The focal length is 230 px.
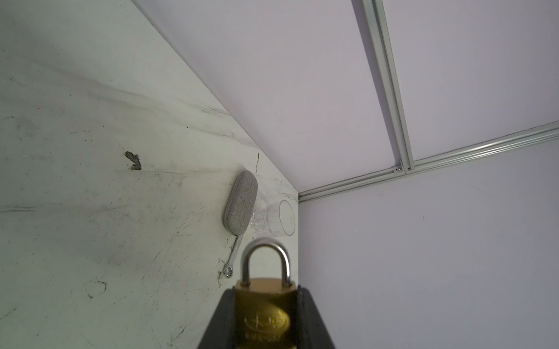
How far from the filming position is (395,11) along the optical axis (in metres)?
0.440

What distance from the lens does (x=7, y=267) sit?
0.208m

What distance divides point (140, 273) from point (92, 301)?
0.061 meters

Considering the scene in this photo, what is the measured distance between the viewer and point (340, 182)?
870 mm

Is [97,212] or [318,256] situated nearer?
[97,212]

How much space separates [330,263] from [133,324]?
61.2cm

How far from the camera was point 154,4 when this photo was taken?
44.5 centimetres

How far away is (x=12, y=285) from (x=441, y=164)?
0.930 metres

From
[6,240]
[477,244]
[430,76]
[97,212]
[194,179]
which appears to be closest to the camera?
[6,240]

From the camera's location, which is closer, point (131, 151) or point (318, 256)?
point (131, 151)

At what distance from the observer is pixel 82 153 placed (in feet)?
0.942

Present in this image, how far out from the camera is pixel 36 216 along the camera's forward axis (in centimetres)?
23.5

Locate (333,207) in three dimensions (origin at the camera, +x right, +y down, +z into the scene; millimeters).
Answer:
(198, 115, 863)

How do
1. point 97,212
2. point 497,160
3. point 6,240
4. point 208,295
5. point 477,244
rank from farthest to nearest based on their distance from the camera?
point 497,160, point 477,244, point 208,295, point 97,212, point 6,240

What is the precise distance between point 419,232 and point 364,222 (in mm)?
154

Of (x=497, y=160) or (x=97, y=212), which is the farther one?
(x=497, y=160)

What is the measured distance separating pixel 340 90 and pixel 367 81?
0.212 ft

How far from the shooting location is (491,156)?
0.689 m

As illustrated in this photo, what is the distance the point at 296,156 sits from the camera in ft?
2.534

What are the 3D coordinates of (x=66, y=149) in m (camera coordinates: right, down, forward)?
(-0.268, -0.030, 0.273)

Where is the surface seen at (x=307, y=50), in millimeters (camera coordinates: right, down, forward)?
(60, -257, 510)

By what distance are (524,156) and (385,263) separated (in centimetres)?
45.4

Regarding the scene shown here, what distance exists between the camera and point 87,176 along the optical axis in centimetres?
28.6
